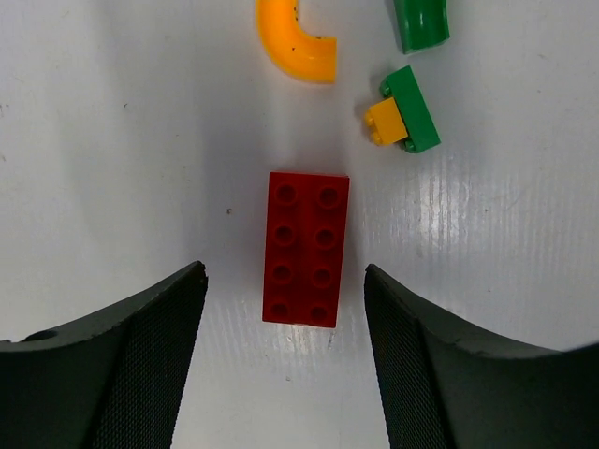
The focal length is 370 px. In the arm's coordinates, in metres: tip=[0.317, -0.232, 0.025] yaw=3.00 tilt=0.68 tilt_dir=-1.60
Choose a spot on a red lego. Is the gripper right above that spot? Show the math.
Red lego: at (305, 248)
Spot straight below the gripper: (283, 270)
Offset right in the picture ~ 0.009 m
Offset up in the picture ~ 0.009 m
Picture right, in the arm's axes = (cos(yaw), sin(yaw)) = (cos(3.00), sin(3.00)) = (-0.990, 0.141)
Picture up, in the arm's axes = (-sin(yaw), cos(yaw)) = (-0.141, -0.990)
Move = offset right * picture right + offset up * picture up = 0.009 * (-0.990, 0.141) + 0.009 * (-0.141, -0.990) = (-0.010, -0.008) m
Target = tip + move = (0.317, -0.232) + (-0.010, -0.008) = (0.307, -0.240) m
Length of the move = sqrt((-0.010)**2 + (-0.008)**2) = 0.013 m
Lined up (within 0.02 m)? 0.013 < 0.02, so yes
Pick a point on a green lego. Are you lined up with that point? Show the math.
Green lego: at (421, 23)
Spot straight below the gripper: (283, 270)
Offset right in the picture ~ 0.050 m
Offset up in the picture ~ 0.095 m
Picture right, in the arm's axes = (cos(yaw), sin(yaw)) = (cos(3.00), sin(3.00)) = (-0.990, 0.141)
Picture up, in the arm's axes = (-sin(yaw), cos(yaw)) = (-0.141, -0.990)
Move = offset right * picture right + offset up * picture up = 0.050 * (-0.990, 0.141) + 0.095 * (-0.141, -0.990) = (-0.063, -0.087) m
Target = tip + move = (0.317, -0.232) + (-0.063, -0.087) = (0.254, -0.319) m
Length of the move = sqrt((-0.063)**2 + (-0.087)**2) = 0.107 m
Lined up (within 0.02 m)? 0.107 >= 0.02, so no
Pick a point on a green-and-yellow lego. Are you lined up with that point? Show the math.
Green-and-yellow lego: at (402, 112)
Spot straight below the gripper: (283, 270)
Offset right in the picture ~ 0.045 m
Offset up in the picture ~ 0.062 m
Picture right, in the arm's axes = (cos(yaw), sin(yaw)) = (cos(3.00), sin(3.00)) = (-0.990, 0.141)
Picture up, in the arm's axes = (-sin(yaw), cos(yaw)) = (-0.141, -0.990)
Move = offset right * picture right + offset up * picture up = 0.045 * (-0.990, 0.141) + 0.062 * (-0.141, -0.990) = (-0.053, -0.055) m
Target = tip + move = (0.317, -0.232) + (-0.053, -0.055) = (0.264, -0.287) m
Length of the move = sqrt((-0.053)**2 + (-0.055)**2) = 0.076 m
Lined up (within 0.02 m)? 0.076 >= 0.02, so no
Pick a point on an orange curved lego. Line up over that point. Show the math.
Orange curved lego: at (295, 47)
Spot straight below the gripper: (283, 270)
Offset right in the picture ~ 0.003 m
Offset up in the picture ~ 0.088 m
Picture right, in the arm's axes = (cos(yaw), sin(yaw)) = (cos(3.00), sin(3.00)) = (-0.990, 0.141)
Picture up, in the arm's axes = (-sin(yaw), cos(yaw)) = (-0.141, -0.990)
Move = offset right * picture right + offset up * picture up = 0.003 * (-0.990, 0.141) + 0.088 * (-0.141, -0.990) = (-0.015, -0.087) m
Target = tip + move = (0.317, -0.232) + (-0.015, -0.087) = (0.302, -0.319) m
Length of the move = sqrt((-0.015)**2 + (-0.087)**2) = 0.088 m
Lined up before moving (within 0.02 m)? 0.088 >= 0.02, so no
